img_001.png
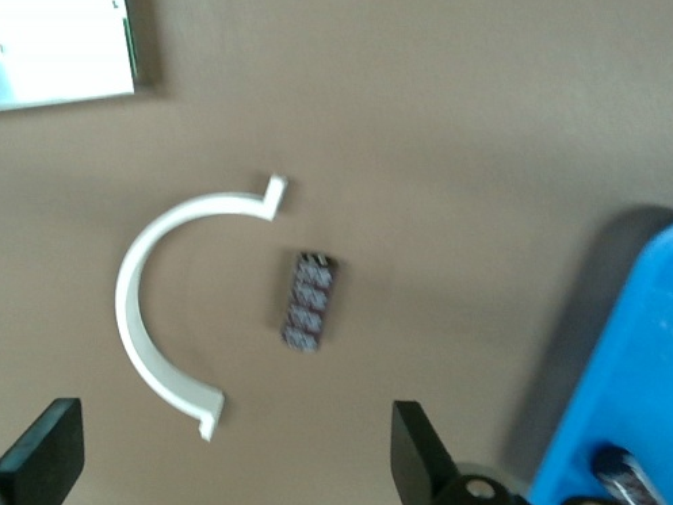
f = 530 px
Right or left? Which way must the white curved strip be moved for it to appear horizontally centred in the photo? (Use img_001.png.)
right
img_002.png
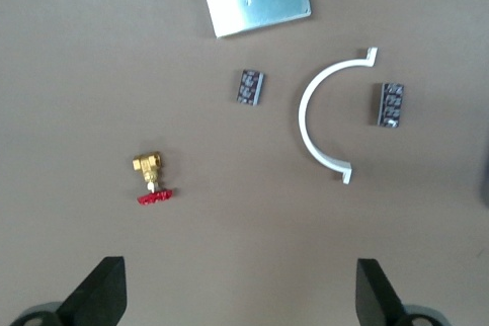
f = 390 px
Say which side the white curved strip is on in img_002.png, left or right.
right
